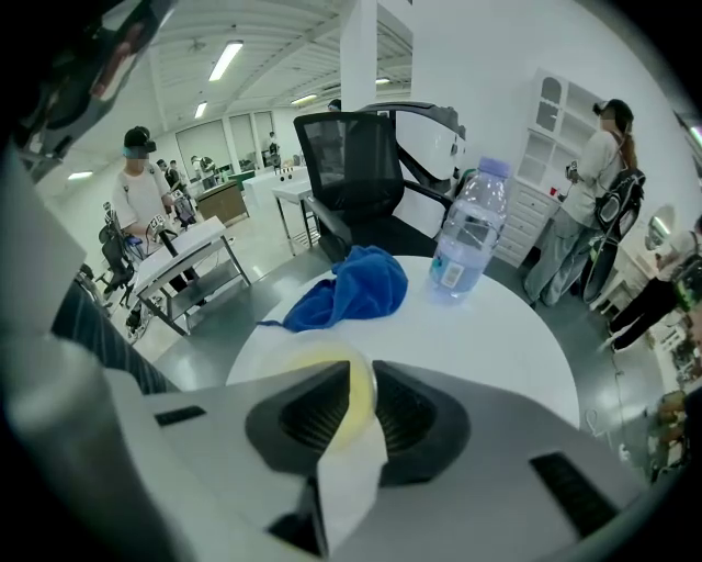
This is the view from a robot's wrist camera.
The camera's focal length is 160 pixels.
> Determine whether pixel <216, 261> is positioned farther from the camera than pixel <446, 203>.
[A] No [B] Yes
B
> delta depth pixel <309, 167> vs pixel <276, 307>?
[A] 31.2 cm [B] 54.0 cm
A
> Measure pixel <446, 203> to pixel <309, 167>, straight line.
[A] 57.2 cm [B] 26.0 cm
A
> Give the 3D distance separating pixel <316, 255> and pixel <276, 307>.
[A] 218.9 cm [B] 124.7 cm
B
> State how much farther from the camera pixel <316, 255> is than pixel <252, 353>.
[A] 124.9 cm [B] 181.6 cm
A
> Along the viewing direction, how far away is pixel <267, 212>?
[A] 374.8 cm [B] 251.4 cm
B
